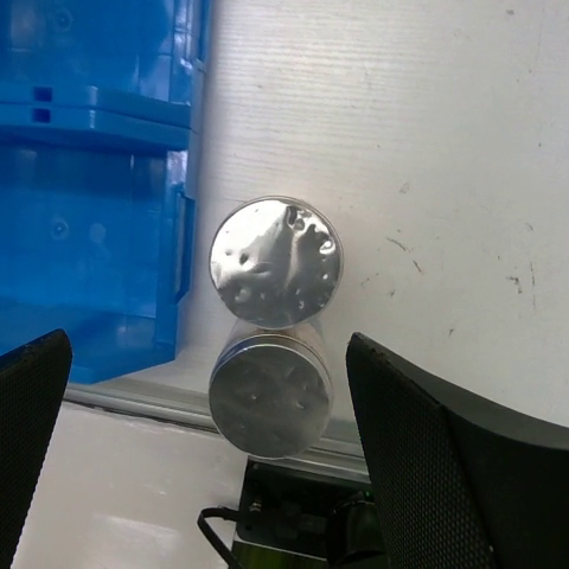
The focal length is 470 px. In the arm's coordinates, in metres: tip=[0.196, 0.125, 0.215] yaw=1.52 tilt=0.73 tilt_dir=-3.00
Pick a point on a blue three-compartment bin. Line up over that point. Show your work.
Blue three-compartment bin: pixel (25, 130)
Where the gripper would land: (234, 307)
Offset right in the picture ≈ -0.131 m
Offset up in the picture ≈ 0.087 m
Picture right, in the arm's axes = (cos(yaw), sin(yaw)) = (cos(1.52), sin(1.52)) = (0.051, 0.999)
Picture up, in the arm's axes = (-sin(yaw), cos(yaw)) = (-0.999, 0.051)
Move = offset right · picture right + offset up · picture up = -0.131 · (0.051, 0.999) + 0.087 · (-0.999, 0.051) = (-0.094, -0.126) m
Target = tip + move = (0.196, 0.125) + (-0.094, -0.126) = (0.102, -0.001) m
Distance to move = √((-0.094)² + (-0.126)²) = 0.157 m
Already lined up (within 0.02 m)? 0.157 ≥ 0.02, so no
